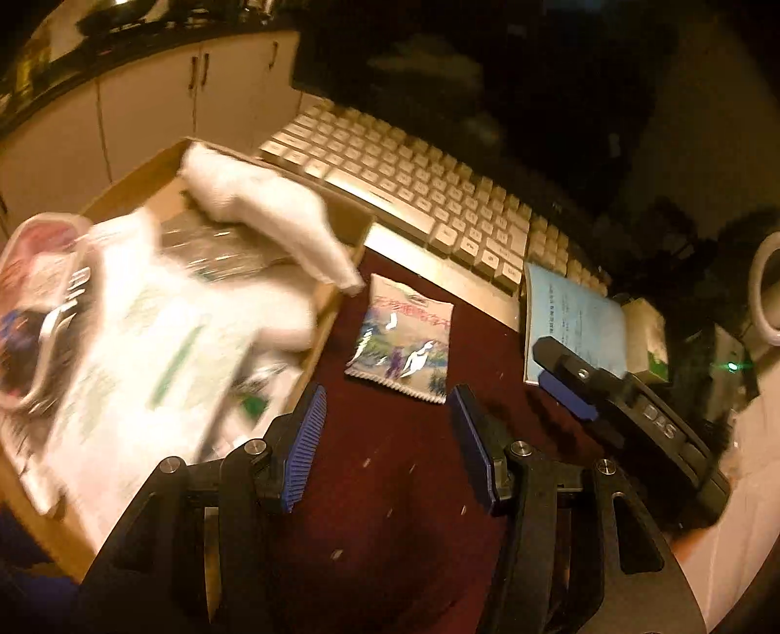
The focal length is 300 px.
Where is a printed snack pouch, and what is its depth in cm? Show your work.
Location: (402, 339)
Edges: (361, 327), (448, 351)
Size in pixels = sqrt((448 - 361)**2 + (351 - 327)**2) = 90 px
Physical size ~ 6.5 cm
Depth = focal length * physical size / size in pixels = 300 * 6.5 / 90 = 21.7 cm
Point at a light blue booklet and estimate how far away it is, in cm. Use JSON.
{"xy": [571, 317], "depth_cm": 26.5}
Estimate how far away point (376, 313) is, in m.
0.210
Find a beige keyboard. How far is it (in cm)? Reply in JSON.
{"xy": [415, 181], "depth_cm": 27.3}
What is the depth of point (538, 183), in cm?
28.5
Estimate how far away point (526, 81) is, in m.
0.197
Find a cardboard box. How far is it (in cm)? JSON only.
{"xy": [337, 303], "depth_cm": 16.9}
